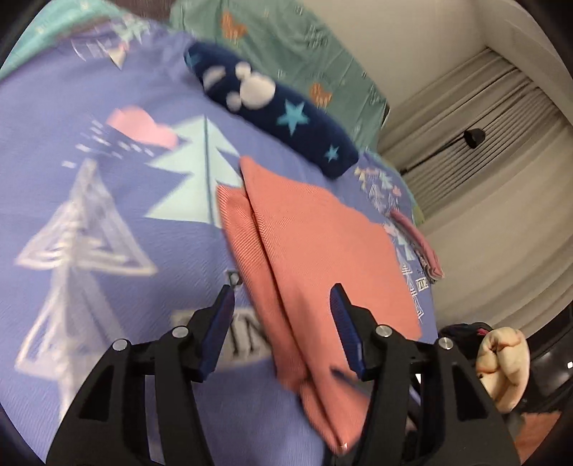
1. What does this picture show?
A robot gripper's two black fingers are over a bed with a patterned blue cover, where a coral-coloured piece of fabric lies near a dark blue cushion with stars on it.
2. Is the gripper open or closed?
The gripper is open, with a gap between its two black fingers.
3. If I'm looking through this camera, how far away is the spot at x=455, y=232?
107.0 centimeters.
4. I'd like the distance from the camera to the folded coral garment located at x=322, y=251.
22.5 centimeters.
